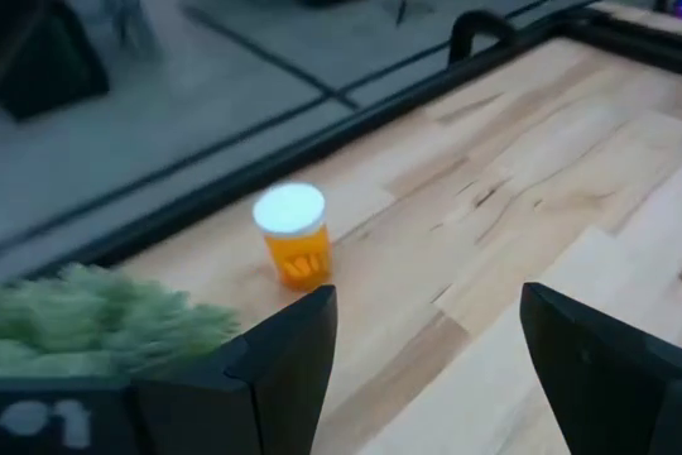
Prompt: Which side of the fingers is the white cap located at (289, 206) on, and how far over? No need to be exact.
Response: 0.08 m to the left or so.

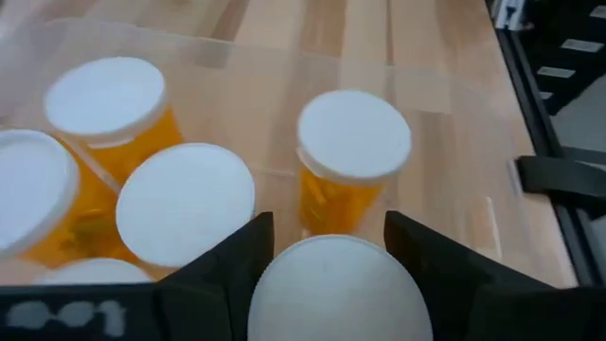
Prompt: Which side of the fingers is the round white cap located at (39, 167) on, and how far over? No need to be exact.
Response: 0.10 m to the left or so.

